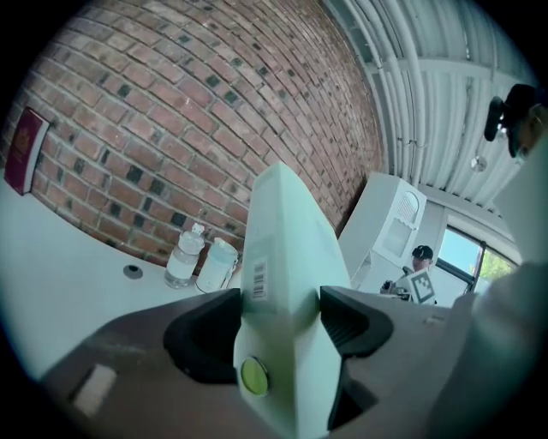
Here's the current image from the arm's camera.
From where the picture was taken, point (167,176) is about 0.290 m away.
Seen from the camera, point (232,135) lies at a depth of 0.353 m.
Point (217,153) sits 0.350 m from the camera.
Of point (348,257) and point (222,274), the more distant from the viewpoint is point (348,257).
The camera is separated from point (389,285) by 0.211 m.
